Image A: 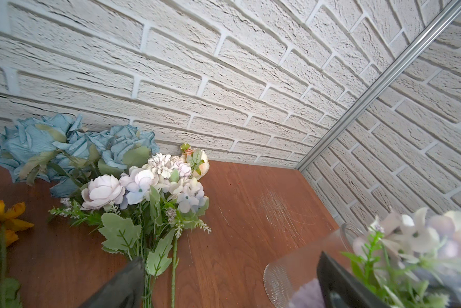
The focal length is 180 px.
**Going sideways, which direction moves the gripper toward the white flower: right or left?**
Left.

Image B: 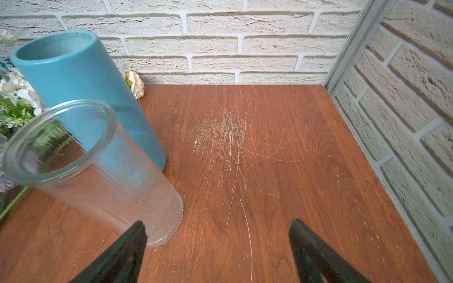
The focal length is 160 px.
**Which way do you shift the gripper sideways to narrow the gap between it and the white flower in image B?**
Left.

